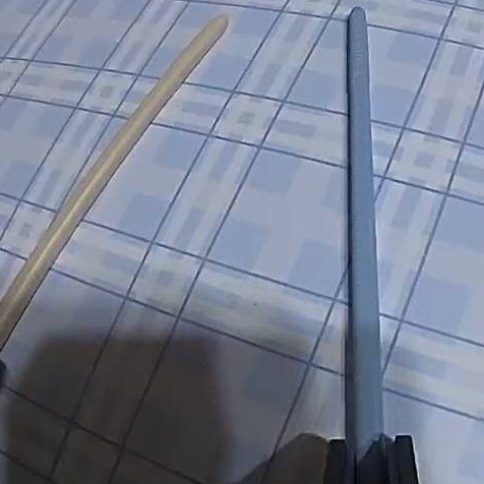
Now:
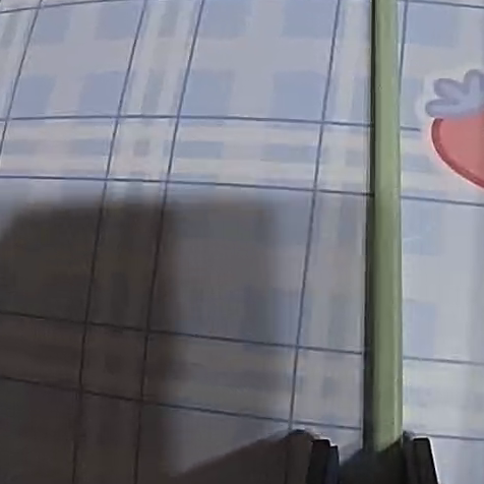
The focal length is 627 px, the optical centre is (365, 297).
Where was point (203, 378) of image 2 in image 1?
[450, 376]
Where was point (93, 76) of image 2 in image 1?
[381, 88]
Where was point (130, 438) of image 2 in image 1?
[355, 421]
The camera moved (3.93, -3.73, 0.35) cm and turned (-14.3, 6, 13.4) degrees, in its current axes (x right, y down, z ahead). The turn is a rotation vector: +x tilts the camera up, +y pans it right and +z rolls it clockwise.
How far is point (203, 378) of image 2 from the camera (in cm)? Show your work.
In image 1: (450, 376)
Lens distortion: small
Corrected for the turn = (450, 376) rotated by (14.3, -6, -13.4) degrees = (382, 206)
Disparity in x = 382 − 203 = 179 px
Pixels from centre = 382 − 365 = 17 px
Depth = (focal length × move right − pixels from centre × move ahead) ÷ disparity = (627 × 3.93 − 17 × 0.35) ÷ 179 = (2464.11 − 5.95) ÷ 179 = 2458.16 ÷ 179 = 13.7 cm
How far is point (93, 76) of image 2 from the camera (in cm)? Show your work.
In image 1: (381, 88)
Lens distortion: too large to triangulate
Estimated depth ≈ 14.1 cm
